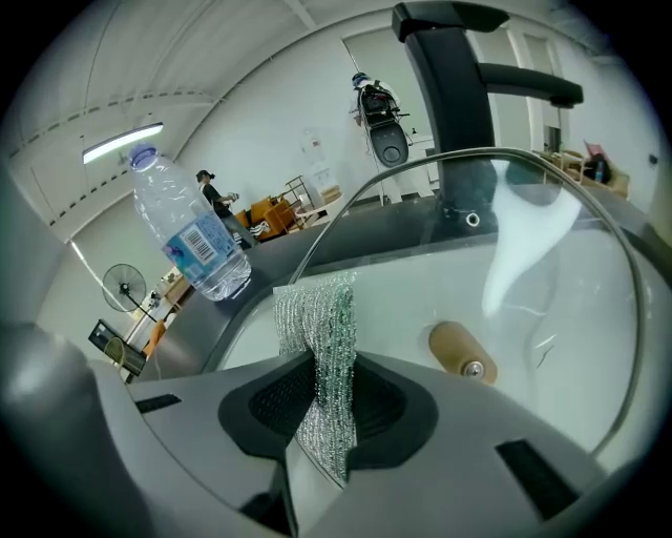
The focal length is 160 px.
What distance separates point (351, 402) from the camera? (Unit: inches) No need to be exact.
Approx. 3 in.

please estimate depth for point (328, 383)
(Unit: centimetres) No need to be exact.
Approx. 8 cm.

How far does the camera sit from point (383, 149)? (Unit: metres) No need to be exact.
Approx. 1.28 m.

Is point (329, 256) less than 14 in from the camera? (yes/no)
Yes.

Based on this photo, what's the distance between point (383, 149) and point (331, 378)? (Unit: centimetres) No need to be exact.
Approx. 181 cm.

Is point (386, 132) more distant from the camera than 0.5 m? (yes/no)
Yes.

